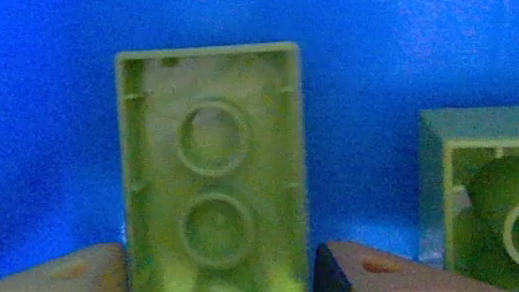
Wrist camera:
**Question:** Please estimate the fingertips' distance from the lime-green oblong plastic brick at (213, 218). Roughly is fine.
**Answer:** 1 centimeter

